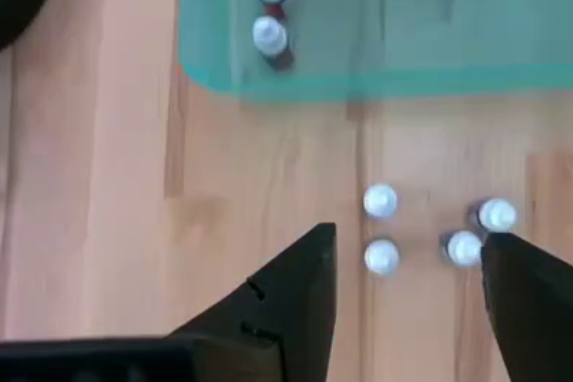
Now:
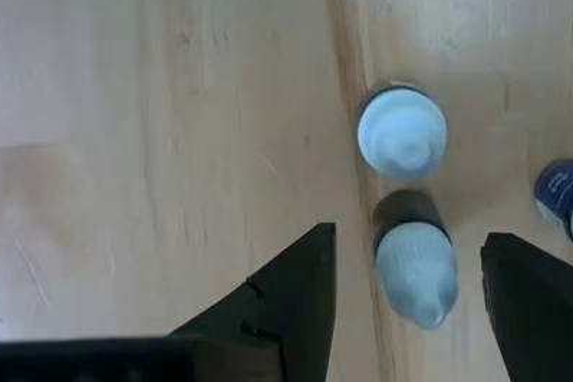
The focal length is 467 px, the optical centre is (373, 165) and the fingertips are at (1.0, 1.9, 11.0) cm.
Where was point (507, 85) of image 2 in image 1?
[429, 192]
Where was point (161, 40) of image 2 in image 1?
[284, 160]
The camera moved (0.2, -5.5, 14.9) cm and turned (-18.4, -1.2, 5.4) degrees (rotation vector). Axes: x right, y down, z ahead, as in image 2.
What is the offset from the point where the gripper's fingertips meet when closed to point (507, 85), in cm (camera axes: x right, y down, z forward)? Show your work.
In image 1: (429, 192)
Lens distortion: small
With the camera's turn undone = (429, 192) rotated by (18.4, 1.2, -5.4) degrees = (436, 33)
Disparity in x = 436 - 507 = -71 px
Pixels from centre = 436 - 373 = 63 px
Depth = (focal length * move right - pixels from centre * move ahead) / disparity = (467 * 0.2 - 63 * 14.9) / (-71) = (93.4 - 938.7) / (-71) = -845.3 / (-71) = 11.9 cm
Right of the camera = (x - centre x) * depth / focal length = (507 - 373) * 11.9 / 467 = 3.4 cm
Down from the camera = (y - centre y) * depth / focal length = (85 - 165) * 11.9 / 467 = -2.0 cm
Offset = (right, down, depth) - fingertips = (3.4, -2.0, 11.9) - (1.0, 1.9, 11.0) = (2.4, -3.9, 0.9) cm
Between the fingers? no
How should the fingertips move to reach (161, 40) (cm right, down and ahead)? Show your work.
In image 1: (284, 160)
Lens distortion: small
With the camera's turn undone = (284, 160) rotated by (18.4, 1.2, -5.4) degrees = (282, 13)
Disparity in x = 282 - 161 = 121 px
Pixels from centre = 282 - 373 = -91 px
Depth = (focal length * move right - pixels from centre * move ahead) / disparity = (467 * 0.2 - (-91) * 14.9) / 121 = (93.4 - (-1355.9)) / 121 = 1449.3 / 121 = 12.0 cm
Right of the camera = (x - centre x) * depth / focal length = (161 - 373) * 12.0 / 467 = -5.4 cm
Down from the camera = (y - centre y) * depth / focal length = (40 - 165) * 12.0 / 467 = -3.2 cm
Offset = (right, down, depth) - fingertips = (-5.4, -3.2, 12.0) - (1.0, 1.9, 11.0) = (-6.4, -5.1, 1.0) cm
Between the fingers? no
